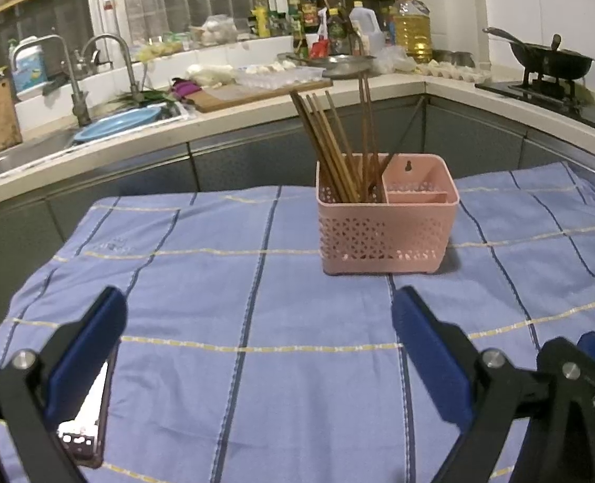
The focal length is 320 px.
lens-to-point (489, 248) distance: 0.411 m.
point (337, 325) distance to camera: 0.341 m.
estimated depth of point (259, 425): 0.253 m.
